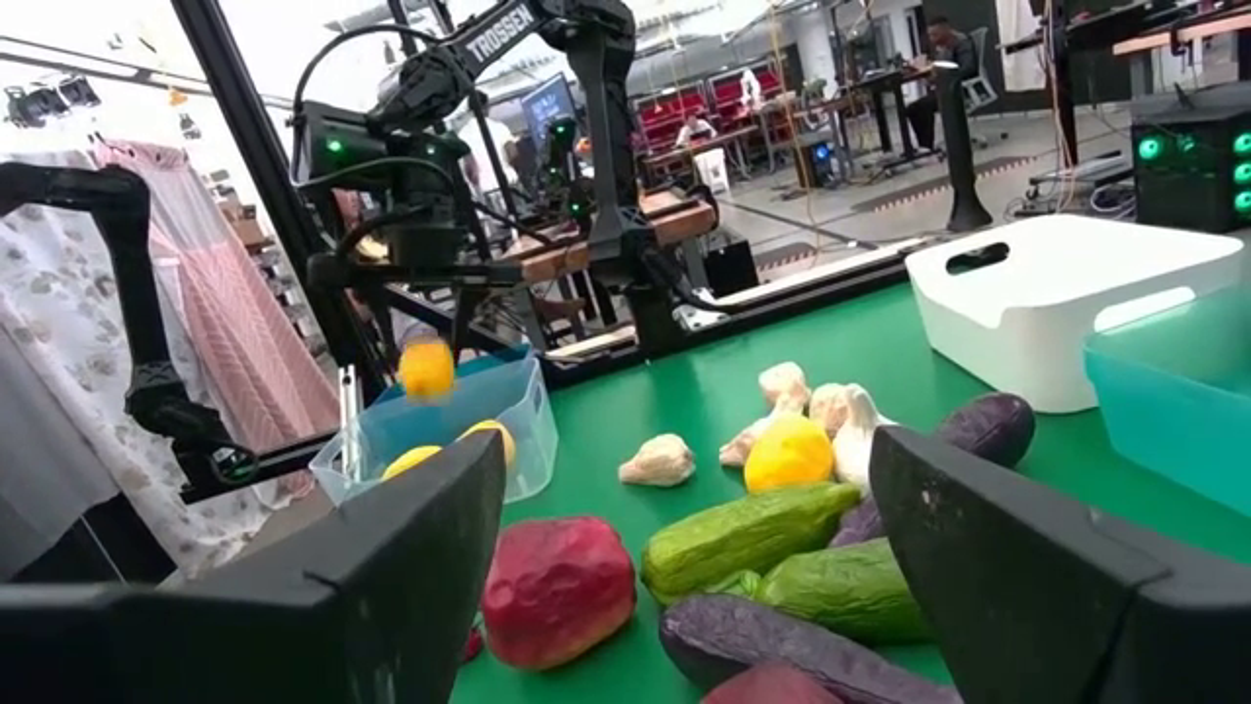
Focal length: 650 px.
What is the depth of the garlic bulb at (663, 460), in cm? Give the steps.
Actual size ≈ 5.0 cm
Endpoints: (630, 460), (692, 460)
Apparent size = 692 − 630 = 62 px
Depth = focal length × actual size / apparent size = 650 × 5.0 / 62 = 52.4 cm
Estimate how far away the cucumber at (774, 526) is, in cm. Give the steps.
Actual size ≈ 12.2 cm
Endpoints: (641, 572), (856, 499)
Apparent size = √((856 − 641)² + (572 − 499)²) = 227 px
Depth = focal length × actual size / apparent size = 650 × 12.2 / 227 = 34.9 cm
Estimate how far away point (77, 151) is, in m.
3.439
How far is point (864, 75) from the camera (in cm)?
460.6
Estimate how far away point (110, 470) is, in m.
3.046
